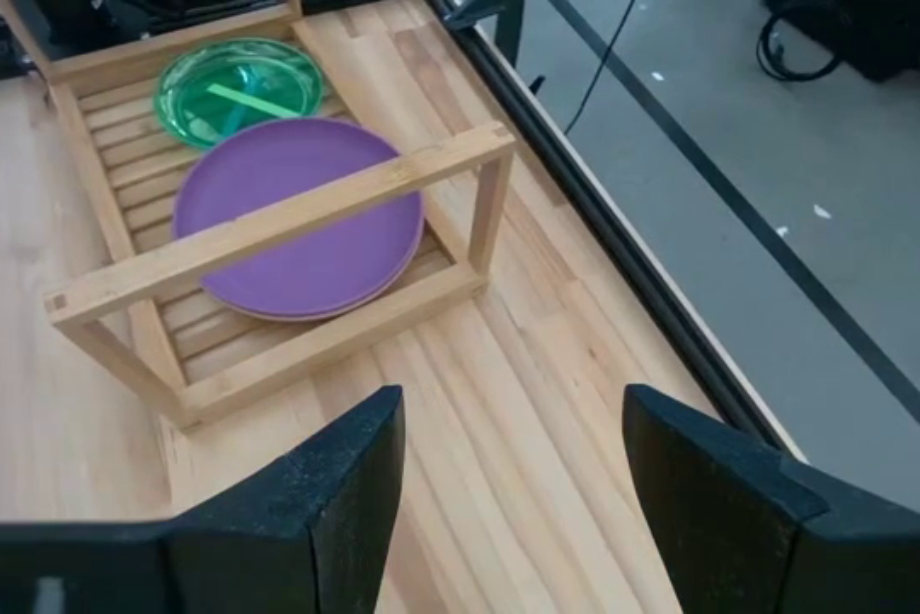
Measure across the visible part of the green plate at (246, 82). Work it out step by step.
True size ~ 15.8 cm
Opposite edges: (157, 112), (313, 63)
Size in pixels = sqrt((313 - 157)**2 + (112 - 63)**2) = 164 px
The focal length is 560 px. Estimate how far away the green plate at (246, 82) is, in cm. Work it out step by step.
Distance from the camera = focal length * true size / size in pixels = 560 * 15.8 / 164 = 54.0 cm
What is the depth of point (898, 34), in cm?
204.4
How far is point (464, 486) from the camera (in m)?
0.391
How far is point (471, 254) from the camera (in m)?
0.447
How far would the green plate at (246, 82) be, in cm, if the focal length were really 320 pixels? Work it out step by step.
Distance from the camera = focal length * true size / size in pixels = 320 * 15.8 / 164 = 30.8 cm
